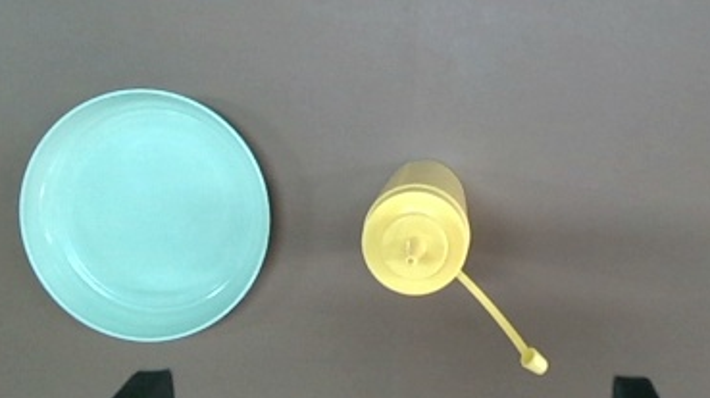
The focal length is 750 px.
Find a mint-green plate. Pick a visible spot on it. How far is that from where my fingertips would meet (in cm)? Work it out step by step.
Where the fingertips would meet: pixel (400, 395), depth: about 16.4 cm
Mint-green plate: pixel (143, 189), depth: about 59.4 cm
Ahead = object depth - fingertip depth = 59.4 - 16.4 = 43.0 cm
Right of the fingertips: about -23.4 cm
Down from the fingertips: about -0.8 cm
Total distance = sqrt(ahead^2 + right^2 + down^2) = sqrt(43.0^2 + (-23.4)^2 + (-0.8)^2) = 49.0 cm
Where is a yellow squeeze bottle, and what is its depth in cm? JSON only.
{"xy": [416, 227], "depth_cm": 42.3}
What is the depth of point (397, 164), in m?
0.592
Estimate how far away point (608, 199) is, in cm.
58.7
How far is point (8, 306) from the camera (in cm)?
61.2
